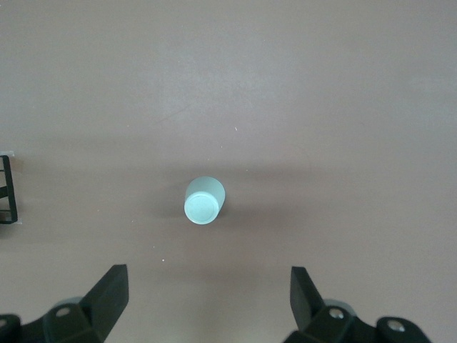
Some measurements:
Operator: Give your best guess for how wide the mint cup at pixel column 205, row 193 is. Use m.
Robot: 0.065 m
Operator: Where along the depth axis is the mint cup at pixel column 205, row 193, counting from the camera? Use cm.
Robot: 44.7 cm
